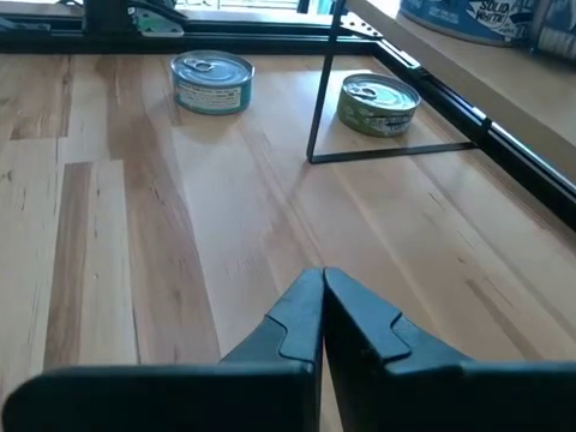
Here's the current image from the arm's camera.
Could you estimate how far the surface at x=269, y=59 is from the camera in cm?
Answer: About 53cm.
From this vantage point, how far off is the surface at x=301, y=235 in cm?
Answer: Around 29cm.
If I'm looking through this camera, how far away is the surface at x=227, y=185 in cm?
Answer: 32cm from the camera.
Ranking the surface at x=31, y=21 and the surface at x=532, y=352 by distance from the camera, which comes out farther?
Answer: The surface at x=31, y=21, I'd say.
Camera distance of the surface at x=99, y=129 in cm?
Answer: Looks like 35cm.
At what distance from the camera does the surface at x=407, y=75 appear in cm?
Answer: Roughly 53cm.
Estimate the real-world distance between the surface at x=31, y=21 and the surface at x=269, y=59. I need it in cm.
Answer: roughly 28cm
